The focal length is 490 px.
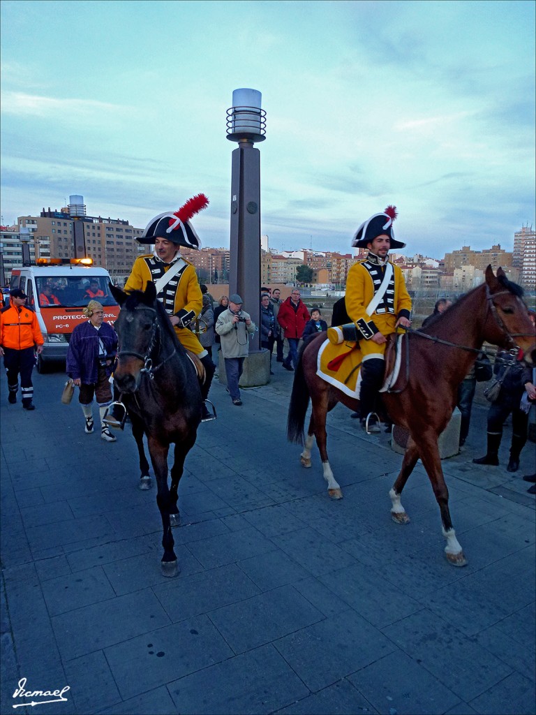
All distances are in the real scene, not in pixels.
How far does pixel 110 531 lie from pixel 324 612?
92.8 inches

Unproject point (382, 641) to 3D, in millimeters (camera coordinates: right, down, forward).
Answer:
(838, 2070, 3602)

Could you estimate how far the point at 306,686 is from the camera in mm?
3191

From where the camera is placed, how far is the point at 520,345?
435 cm

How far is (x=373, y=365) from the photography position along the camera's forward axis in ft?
17.0

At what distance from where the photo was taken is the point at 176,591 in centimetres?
412

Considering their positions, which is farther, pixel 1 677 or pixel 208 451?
pixel 208 451

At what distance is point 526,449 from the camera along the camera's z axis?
24.8 feet

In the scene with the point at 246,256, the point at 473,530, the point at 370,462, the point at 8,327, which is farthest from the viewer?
the point at 246,256

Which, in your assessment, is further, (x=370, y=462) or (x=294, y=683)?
(x=370, y=462)

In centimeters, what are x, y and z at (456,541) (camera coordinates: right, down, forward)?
(178, 173, 464)

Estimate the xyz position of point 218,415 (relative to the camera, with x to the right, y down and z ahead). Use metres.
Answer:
(-0.92, 1.09, 9.23)

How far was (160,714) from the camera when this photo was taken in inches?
116

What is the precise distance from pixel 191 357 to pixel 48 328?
903 cm

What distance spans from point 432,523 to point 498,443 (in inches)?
85.9

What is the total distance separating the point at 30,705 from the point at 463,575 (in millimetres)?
3505

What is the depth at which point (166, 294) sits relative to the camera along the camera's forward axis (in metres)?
5.00

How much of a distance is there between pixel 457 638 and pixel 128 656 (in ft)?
7.80

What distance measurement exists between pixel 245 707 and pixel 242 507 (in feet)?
8.60

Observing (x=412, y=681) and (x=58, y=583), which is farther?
(x=58, y=583)

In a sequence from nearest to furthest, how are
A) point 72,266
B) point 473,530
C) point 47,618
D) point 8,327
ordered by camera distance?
point 47,618
point 473,530
point 8,327
point 72,266

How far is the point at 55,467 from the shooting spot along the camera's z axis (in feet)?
22.0

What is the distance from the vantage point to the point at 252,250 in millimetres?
11539
